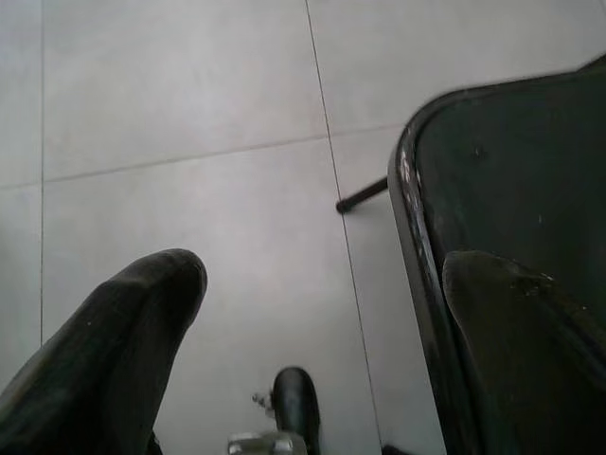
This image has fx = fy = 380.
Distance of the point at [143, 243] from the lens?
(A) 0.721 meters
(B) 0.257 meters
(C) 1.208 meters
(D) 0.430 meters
A
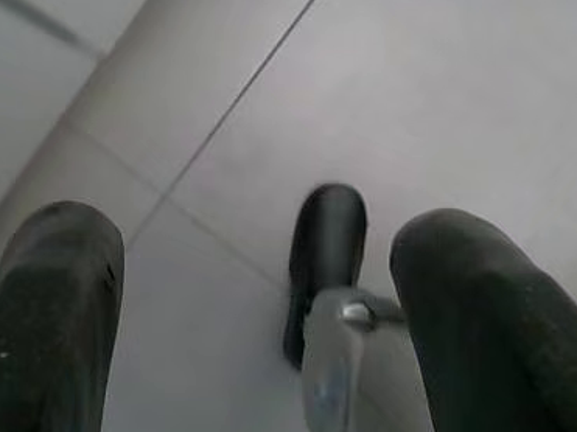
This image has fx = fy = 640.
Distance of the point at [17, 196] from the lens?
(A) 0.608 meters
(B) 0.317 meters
A
